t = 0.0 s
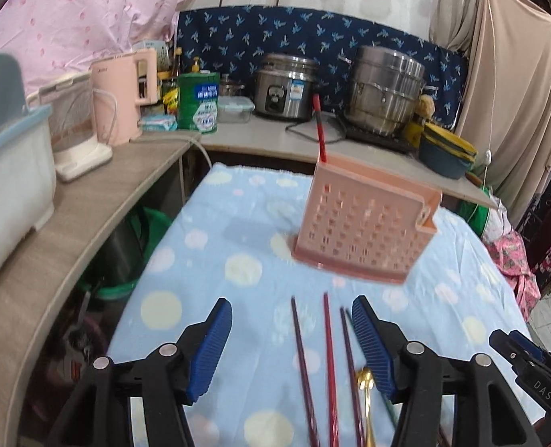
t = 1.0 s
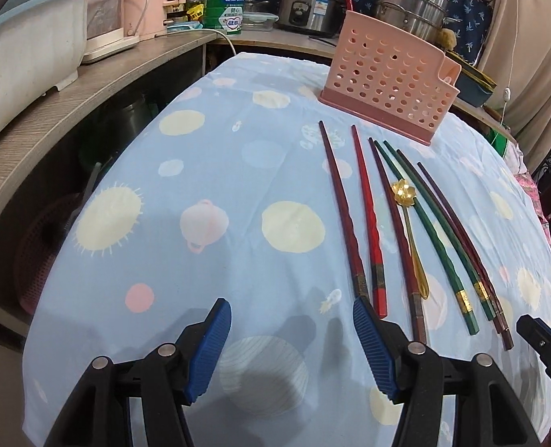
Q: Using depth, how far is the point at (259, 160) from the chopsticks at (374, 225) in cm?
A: 11.4 cm
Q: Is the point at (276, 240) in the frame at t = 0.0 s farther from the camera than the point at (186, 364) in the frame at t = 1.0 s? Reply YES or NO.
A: YES
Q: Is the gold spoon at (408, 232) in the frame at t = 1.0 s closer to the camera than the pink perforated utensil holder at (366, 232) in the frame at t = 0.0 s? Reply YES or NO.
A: YES
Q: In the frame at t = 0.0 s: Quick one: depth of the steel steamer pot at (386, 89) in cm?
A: 66.3 cm
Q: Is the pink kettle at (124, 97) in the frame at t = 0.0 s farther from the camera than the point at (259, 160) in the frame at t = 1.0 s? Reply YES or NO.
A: YES
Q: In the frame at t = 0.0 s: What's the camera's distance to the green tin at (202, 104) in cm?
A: 60.9 cm
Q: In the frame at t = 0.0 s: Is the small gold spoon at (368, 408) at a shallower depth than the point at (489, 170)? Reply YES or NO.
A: YES
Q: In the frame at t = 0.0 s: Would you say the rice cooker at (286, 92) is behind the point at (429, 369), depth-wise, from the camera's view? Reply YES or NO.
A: YES
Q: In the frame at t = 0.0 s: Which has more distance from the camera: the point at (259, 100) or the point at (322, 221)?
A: the point at (259, 100)
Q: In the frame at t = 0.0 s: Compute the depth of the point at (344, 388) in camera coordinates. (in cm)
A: 20.6 cm
